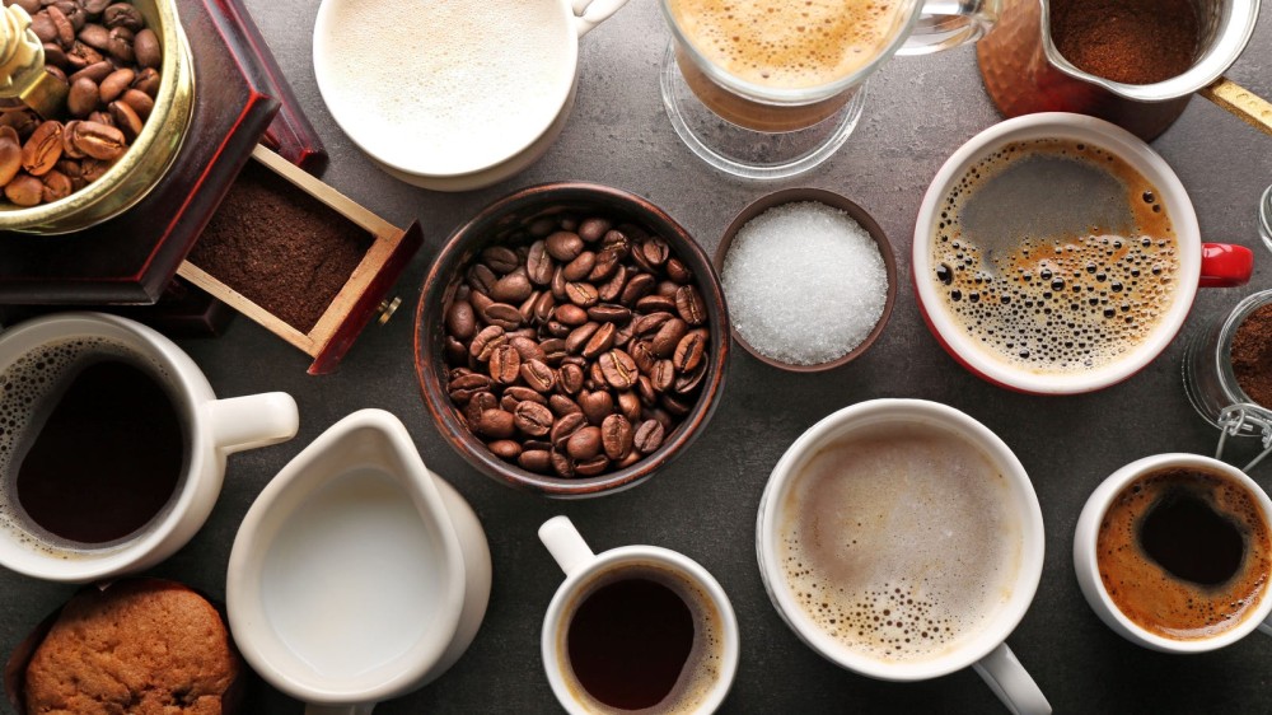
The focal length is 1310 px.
[request] distance from camera to the white cup with milk foam @ (x=906, y=545)?
a: 0.423 meters
b: 0.245 meters
c: 0.142 meters
[reply] a
[request] If you measured straight from the white cup with milk foam @ (x=906, y=545) to the wooden bowl of coffee beans @ (x=570, y=340) with a ruler, what would you get?
a: 0.127 meters
b: 0.251 meters
c: 0.033 meters
d: 0.065 meters
[reply] a
[request] Estimate the distance between the camera and the wooden bowl of coffee beans @ (x=570, y=340).
a: 0.417 meters
b: 0.238 meters
[reply] a
[request] Not the pixel distance, the real one: how far is the surface at (x=576, y=339) from the red and white coffee cup @ (x=1182, y=222)?
a: 0.818 meters
b: 0.401 meters
c: 0.197 meters
[reply] c
[request] In this picture, how far from the camera is the pile of ground coffee @ (x=280, y=247)?
a: 3.158 meters
b: 0.821 meters
c: 1.610 meters
d: 0.419 meters
[reply] d
[request] Let me know the depth of the red and white coffee cup @ (x=1182, y=222).
a: 1.383 meters
b: 0.759 meters
c: 0.417 meters
d: 0.229 meters
[reply] c
[request] What's the camera's distance to the surface at (x=1178, y=485)?
a: 0.436 meters
b: 0.678 meters
[reply] a
[request] What's the range from the camera to the surface at (x=739, y=396)?
a: 0.225 meters
b: 0.893 meters
c: 0.448 meters
[reply] c
